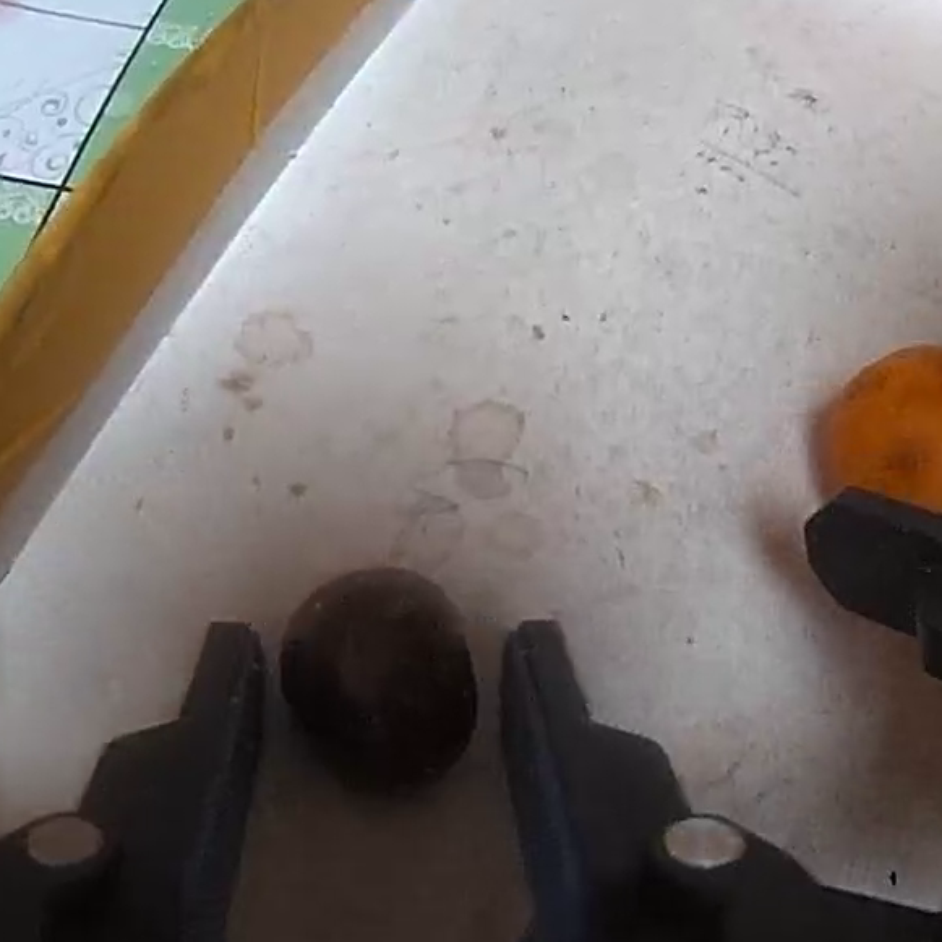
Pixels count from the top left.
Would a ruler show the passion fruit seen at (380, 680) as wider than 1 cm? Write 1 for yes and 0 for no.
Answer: 1
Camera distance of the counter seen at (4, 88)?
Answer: Depth: 18.4 cm.
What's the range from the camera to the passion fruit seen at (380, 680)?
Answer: About 10.9 cm from the camera.
